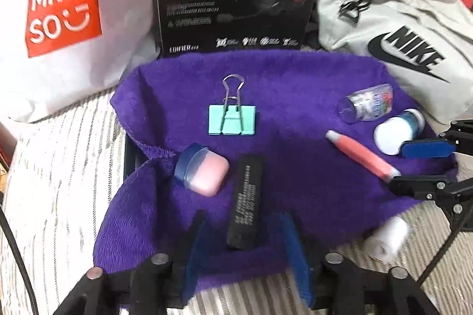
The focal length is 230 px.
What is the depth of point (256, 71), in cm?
24.6
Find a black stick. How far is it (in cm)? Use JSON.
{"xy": [245, 202], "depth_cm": 16.2}
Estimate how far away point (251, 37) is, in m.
0.283
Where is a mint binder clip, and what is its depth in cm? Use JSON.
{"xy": [233, 120], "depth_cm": 20.3}
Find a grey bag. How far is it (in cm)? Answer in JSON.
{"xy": [411, 51], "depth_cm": 23.3}
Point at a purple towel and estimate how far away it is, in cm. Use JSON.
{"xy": [287, 80], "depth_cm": 25.9}
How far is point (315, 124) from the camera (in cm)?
22.7
